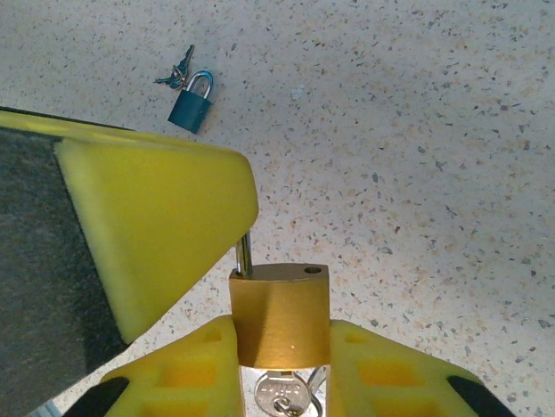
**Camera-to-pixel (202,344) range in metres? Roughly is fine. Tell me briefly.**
About 0.08 m from the camera.

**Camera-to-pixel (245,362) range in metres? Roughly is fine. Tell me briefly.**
About 0.07 m from the camera.

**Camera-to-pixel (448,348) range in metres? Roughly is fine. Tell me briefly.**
About 0.16 m from the camera.

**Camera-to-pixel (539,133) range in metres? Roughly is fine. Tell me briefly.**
About 0.15 m from the camera.

